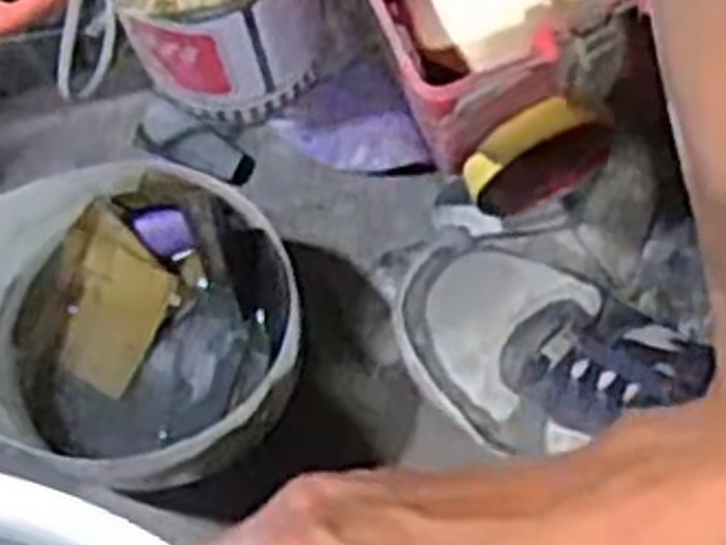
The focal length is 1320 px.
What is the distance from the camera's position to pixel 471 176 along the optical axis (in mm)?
658

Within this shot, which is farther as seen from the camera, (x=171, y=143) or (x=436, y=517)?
(x=171, y=143)

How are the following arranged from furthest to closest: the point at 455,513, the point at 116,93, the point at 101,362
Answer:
the point at 116,93
the point at 101,362
the point at 455,513

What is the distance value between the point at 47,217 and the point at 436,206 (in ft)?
0.651

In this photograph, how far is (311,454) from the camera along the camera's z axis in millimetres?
675

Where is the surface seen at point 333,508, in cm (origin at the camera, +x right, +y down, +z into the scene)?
(-0.8, 6.2, 34.9)

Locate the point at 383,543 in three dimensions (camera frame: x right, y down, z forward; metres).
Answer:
(0.005, 0.069, 0.337)

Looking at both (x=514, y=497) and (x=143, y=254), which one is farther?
(x=143, y=254)

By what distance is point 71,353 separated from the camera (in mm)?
656

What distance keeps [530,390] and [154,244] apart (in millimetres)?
201

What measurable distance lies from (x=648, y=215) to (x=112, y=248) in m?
0.284

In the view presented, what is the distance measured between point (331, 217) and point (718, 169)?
0.979ft

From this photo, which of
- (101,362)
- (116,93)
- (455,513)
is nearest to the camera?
(455,513)

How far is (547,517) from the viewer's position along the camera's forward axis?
32.8 centimetres

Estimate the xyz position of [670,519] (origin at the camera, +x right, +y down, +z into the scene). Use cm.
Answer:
(7.4, 6.0, 31.6)

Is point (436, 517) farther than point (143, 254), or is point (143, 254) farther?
point (143, 254)

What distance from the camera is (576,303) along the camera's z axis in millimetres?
641

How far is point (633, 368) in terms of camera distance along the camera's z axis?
23.52 inches

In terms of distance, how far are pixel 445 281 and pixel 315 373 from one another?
9.0cm

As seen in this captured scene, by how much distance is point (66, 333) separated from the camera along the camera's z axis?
2.154ft

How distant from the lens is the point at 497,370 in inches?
24.50

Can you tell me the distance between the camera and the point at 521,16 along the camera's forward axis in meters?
0.614

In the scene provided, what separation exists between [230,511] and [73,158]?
8.33 inches
